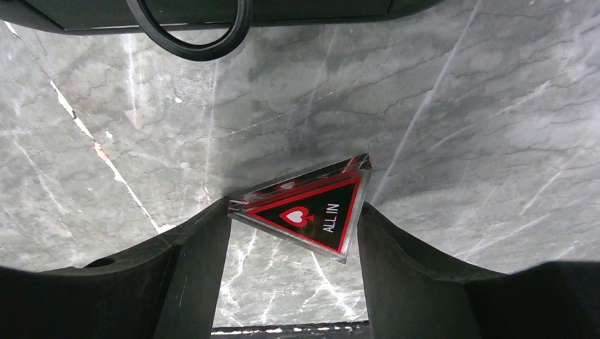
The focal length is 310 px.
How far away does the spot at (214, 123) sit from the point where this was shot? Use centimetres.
Around 12.0 cm.
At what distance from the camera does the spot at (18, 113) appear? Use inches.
Around 4.6 in.
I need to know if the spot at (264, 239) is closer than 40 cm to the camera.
Yes.
